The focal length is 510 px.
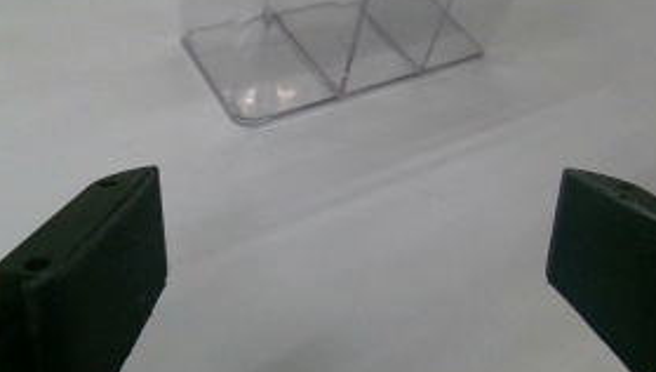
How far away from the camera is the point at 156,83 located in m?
0.189

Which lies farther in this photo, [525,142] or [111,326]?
[525,142]

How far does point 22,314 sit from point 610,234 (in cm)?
9.2

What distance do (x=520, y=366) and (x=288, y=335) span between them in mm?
68

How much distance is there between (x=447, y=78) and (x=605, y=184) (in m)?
0.137

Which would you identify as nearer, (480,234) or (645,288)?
(645,288)

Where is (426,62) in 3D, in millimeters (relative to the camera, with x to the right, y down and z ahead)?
(43, -53, 221)

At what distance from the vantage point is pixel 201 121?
0.181 metres

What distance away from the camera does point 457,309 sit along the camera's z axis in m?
0.154

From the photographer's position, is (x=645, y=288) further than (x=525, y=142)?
No

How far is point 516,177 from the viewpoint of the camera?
0.630 ft

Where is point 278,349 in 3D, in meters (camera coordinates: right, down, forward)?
(-0.013, 0.044, 0.136)

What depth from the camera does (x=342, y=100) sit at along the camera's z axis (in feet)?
0.658

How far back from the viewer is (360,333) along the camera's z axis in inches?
5.66

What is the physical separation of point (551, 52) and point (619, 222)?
0.186 meters

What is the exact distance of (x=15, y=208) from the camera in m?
0.148

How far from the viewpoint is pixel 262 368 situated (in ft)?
0.435
